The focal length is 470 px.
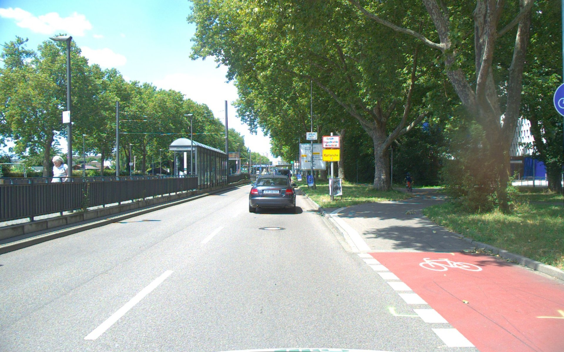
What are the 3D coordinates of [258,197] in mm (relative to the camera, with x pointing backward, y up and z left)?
(-17474, -846, 1019)

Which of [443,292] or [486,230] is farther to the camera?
[486,230]

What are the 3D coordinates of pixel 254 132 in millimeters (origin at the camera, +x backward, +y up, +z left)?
(-68025, 5521, 4599)

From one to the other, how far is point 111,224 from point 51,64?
52986mm

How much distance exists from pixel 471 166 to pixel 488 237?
5078mm

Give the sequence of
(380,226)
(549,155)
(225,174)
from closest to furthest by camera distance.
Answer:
(380,226) → (549,155) → (225,174)

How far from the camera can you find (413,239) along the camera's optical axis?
36.3ft

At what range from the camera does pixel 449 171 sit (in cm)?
1512

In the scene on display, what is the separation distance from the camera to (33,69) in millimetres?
58505

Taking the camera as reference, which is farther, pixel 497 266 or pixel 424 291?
pixel 497 266

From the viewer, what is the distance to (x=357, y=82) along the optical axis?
28350 millimetres

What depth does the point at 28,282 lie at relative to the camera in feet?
21.3

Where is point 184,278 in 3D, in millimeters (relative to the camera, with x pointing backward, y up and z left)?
(-6831, -1452, 1475)

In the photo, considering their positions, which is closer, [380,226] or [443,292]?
[443,292]

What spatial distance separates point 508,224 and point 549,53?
9.03 meters

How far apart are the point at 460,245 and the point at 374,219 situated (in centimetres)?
436

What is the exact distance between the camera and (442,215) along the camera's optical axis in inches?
564

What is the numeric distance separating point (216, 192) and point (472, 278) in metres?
28.8

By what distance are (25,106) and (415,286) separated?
6048cm

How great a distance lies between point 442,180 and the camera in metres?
15.1

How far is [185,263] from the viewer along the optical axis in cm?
806

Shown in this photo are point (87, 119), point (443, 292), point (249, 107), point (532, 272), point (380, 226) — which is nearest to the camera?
point (443, 292)

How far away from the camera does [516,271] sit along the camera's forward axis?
7.55 meters
